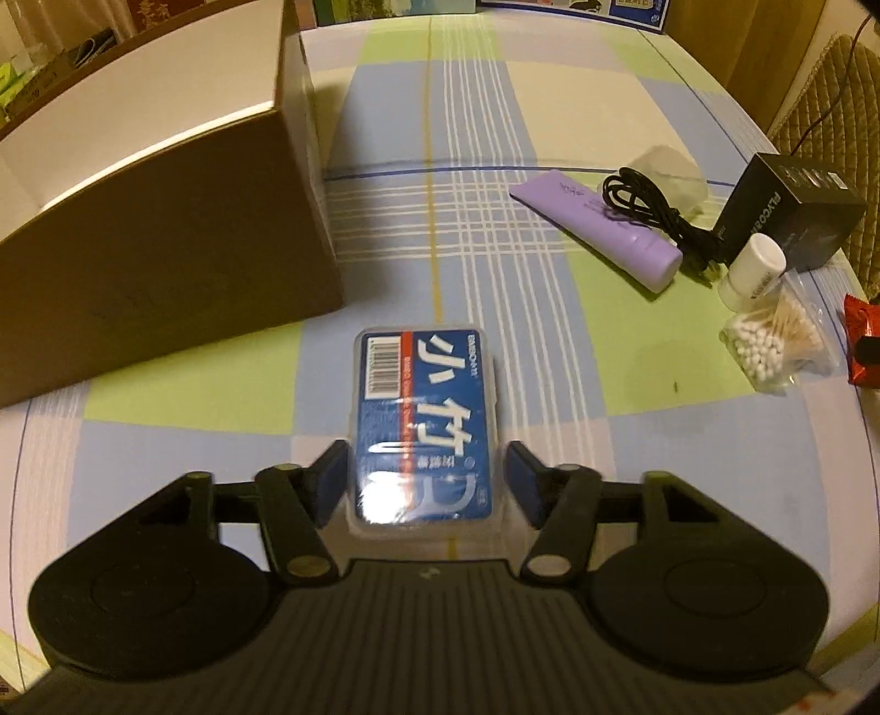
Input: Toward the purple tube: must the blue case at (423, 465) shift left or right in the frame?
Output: Right
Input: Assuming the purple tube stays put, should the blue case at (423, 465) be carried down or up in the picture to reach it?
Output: Up
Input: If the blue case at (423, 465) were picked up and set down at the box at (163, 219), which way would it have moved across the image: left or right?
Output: Left
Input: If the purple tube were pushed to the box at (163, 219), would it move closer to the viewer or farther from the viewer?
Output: Closer
